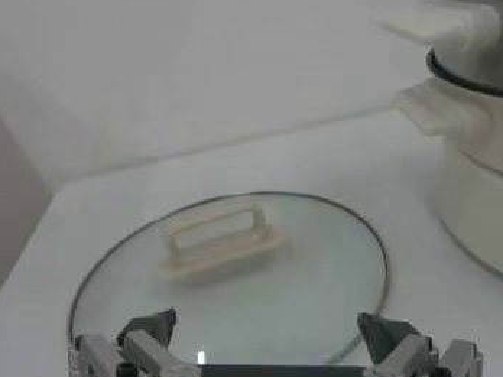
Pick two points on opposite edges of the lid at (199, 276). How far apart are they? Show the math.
True size ≈ 28.1 cm
Opposite edges: (89, 275), (388, 280)
Apparent size = √((388 − 89)² + (280 − 275)²) = 299 px
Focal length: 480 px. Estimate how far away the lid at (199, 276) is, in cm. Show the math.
Depth = focal length × true size ÷ apparent size = 480 × 28.1 ÷ 299 = 45.1 cm
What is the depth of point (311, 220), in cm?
47.7
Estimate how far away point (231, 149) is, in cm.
66.3
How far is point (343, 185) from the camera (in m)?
0.53
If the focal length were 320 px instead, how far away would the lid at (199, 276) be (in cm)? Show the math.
Depth = focal length × true size ÷ apparent size = 320 × 28.1 ÷ 299 = 30.1 cm
